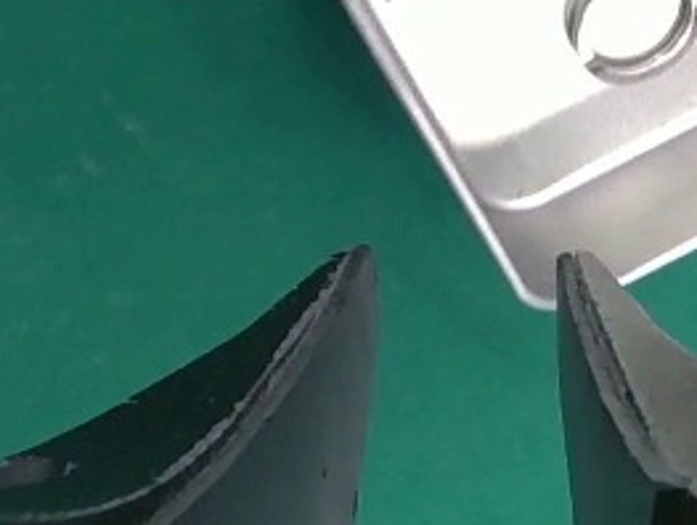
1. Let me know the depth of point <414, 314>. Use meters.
It's about 0.236 m away.
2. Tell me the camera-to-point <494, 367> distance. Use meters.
Approximately 0.256 m.
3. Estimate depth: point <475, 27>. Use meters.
I'd say 0.183 m.
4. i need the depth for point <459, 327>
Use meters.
Its depth is about 0.242 m.
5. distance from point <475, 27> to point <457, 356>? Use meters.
That's roughly 0.093 m.
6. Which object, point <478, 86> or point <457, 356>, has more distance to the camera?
point <457, 356>
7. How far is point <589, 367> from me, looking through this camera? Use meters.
0.098 m, roughly.
